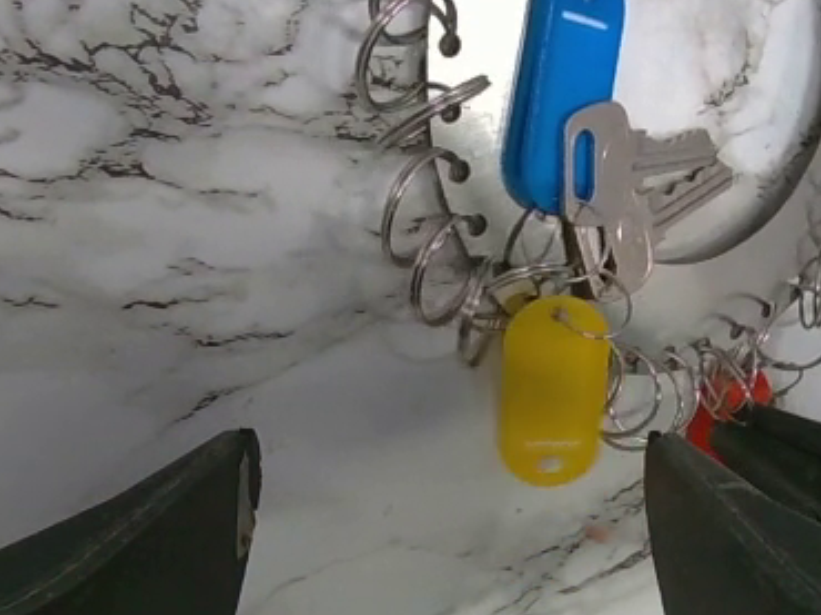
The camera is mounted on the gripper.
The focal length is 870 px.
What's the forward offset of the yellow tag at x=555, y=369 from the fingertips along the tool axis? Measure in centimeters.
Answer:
2.8 cm
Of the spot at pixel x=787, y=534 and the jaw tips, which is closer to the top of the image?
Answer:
the jaw tips
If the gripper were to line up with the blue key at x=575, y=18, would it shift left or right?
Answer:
right
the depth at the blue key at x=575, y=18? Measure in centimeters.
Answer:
16.2 cm
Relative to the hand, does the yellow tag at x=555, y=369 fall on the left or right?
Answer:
right
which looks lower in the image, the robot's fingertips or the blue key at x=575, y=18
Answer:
the robot's fingertips
